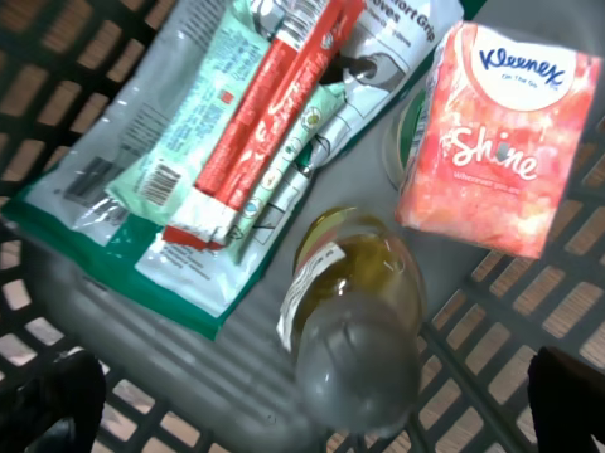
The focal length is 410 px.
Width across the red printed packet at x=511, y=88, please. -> ~0.052 m
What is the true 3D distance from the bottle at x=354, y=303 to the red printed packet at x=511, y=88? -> ~0.092 m
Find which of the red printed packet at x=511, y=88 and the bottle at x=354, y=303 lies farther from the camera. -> the red printed packet
